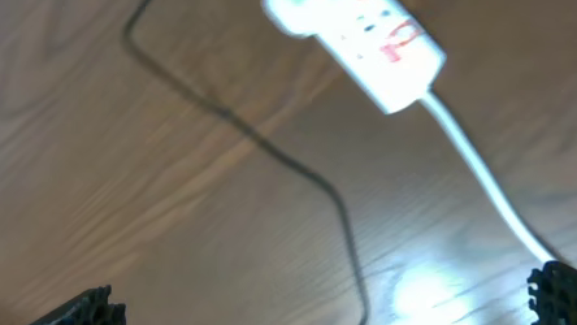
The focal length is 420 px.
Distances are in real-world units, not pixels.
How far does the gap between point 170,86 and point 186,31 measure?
59 mm

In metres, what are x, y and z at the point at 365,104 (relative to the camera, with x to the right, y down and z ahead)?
(0.073, -0.054, 0.392)

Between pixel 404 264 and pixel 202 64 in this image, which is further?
pixel 202 64

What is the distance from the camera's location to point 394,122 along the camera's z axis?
38.7 centimetres

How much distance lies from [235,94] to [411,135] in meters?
0.178

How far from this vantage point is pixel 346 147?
404 millimetres

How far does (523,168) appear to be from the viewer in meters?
0.359

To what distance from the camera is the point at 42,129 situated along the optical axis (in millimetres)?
510

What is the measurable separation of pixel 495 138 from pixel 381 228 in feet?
0.434

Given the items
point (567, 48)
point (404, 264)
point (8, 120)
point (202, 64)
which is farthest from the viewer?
point (8, 120)

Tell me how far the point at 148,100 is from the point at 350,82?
0.219 m

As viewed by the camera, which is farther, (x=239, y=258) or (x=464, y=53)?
(x=239, y=258)

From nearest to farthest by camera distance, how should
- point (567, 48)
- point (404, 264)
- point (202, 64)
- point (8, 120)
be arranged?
point (567, 48)
point (404, 264)
point (202, 64)
point (8, 120)

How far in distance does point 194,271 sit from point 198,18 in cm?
27.0

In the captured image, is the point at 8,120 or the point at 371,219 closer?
the point at 371,219

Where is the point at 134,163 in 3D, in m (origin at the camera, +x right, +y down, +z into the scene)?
(-0.171, 0.001, 0.478)

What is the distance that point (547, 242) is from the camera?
36.2cm

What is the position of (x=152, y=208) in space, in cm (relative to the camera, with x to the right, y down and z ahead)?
(-15.1, 5.1, 47.9)

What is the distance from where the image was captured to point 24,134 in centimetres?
52.0

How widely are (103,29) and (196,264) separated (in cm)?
27.7

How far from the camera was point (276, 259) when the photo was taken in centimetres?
44.3

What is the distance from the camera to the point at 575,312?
0.074 metres

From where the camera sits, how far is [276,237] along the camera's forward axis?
17.31 inches
